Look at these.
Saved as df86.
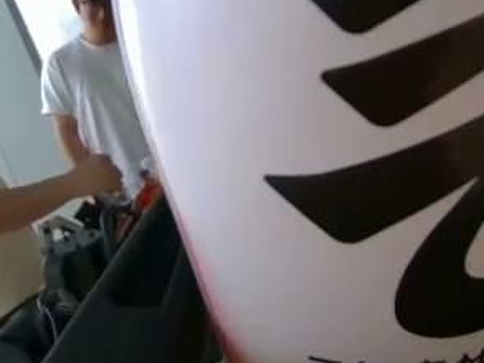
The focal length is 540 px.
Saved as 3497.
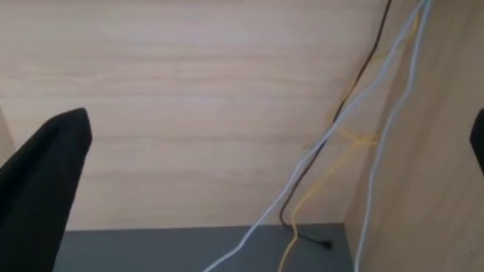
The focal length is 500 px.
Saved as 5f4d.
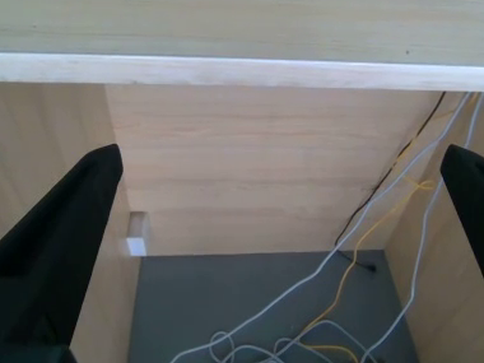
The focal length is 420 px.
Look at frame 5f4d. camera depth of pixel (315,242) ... 1201 millimeters
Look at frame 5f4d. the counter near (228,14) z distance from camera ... 279 millimeters
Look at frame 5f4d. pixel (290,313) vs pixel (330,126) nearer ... Pixel (330,126)
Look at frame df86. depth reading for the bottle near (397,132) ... 54 millimeters
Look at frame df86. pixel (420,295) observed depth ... 65 millimeters
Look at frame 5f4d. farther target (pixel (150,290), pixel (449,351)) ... Pixel (150,290)
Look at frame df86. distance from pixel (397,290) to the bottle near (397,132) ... 22 millimeters
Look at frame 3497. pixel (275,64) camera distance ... 891 millimeters
